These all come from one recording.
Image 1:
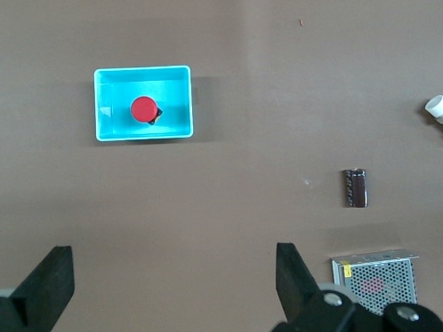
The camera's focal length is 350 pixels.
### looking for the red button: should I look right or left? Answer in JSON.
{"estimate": "left"}

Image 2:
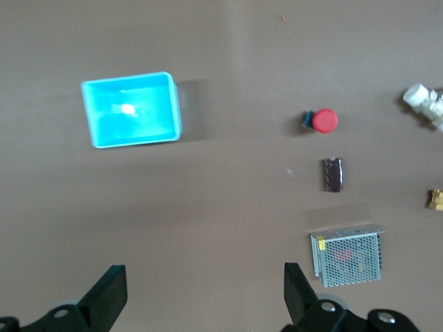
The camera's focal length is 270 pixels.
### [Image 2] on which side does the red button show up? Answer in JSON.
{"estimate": "right"}

